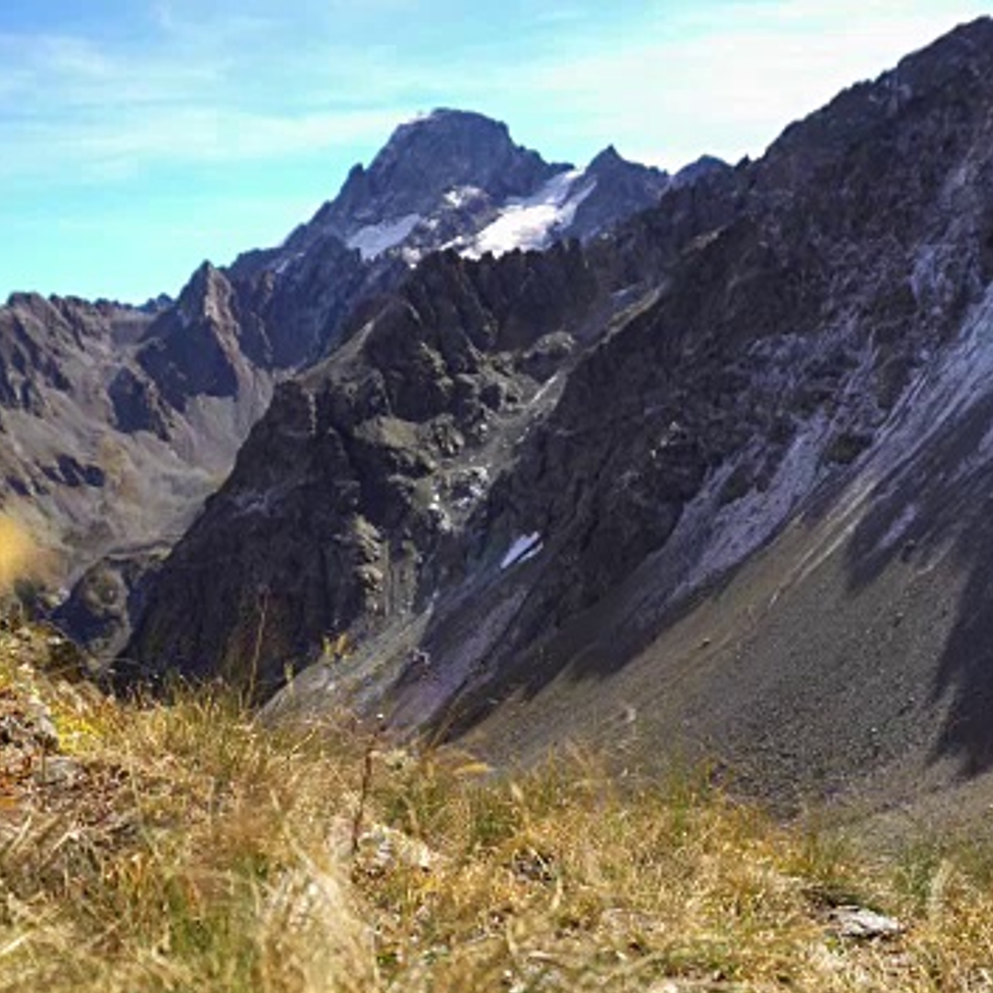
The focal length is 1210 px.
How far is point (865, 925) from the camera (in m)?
5.71
